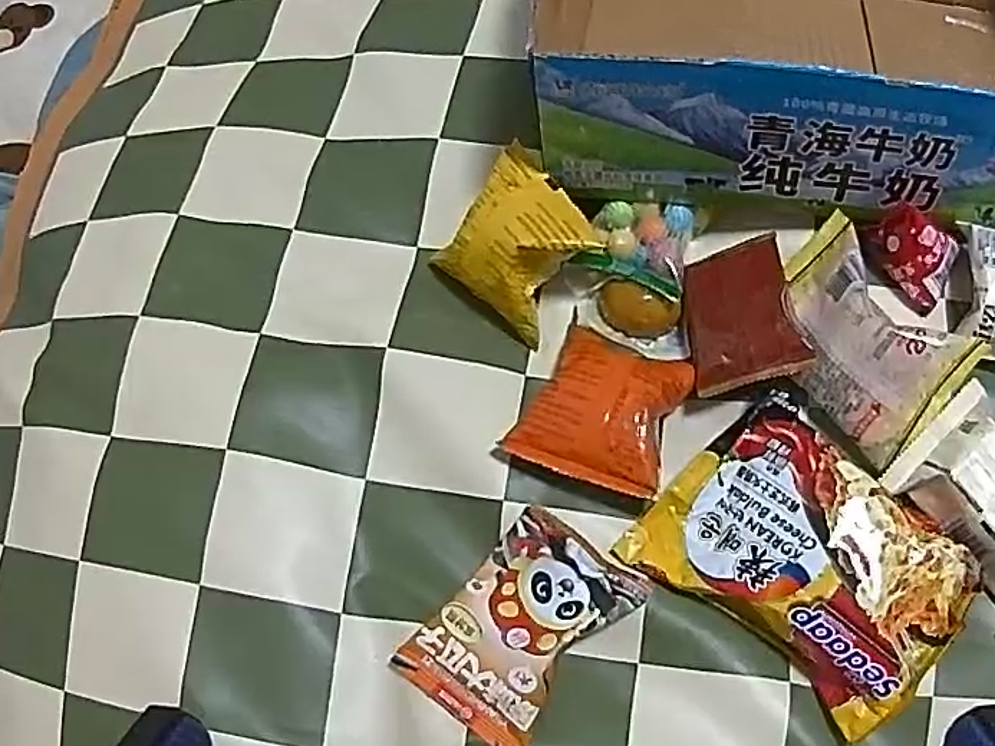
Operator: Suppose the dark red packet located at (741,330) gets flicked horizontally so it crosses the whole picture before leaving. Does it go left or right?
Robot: left
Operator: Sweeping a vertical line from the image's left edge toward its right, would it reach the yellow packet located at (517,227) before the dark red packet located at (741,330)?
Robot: yes
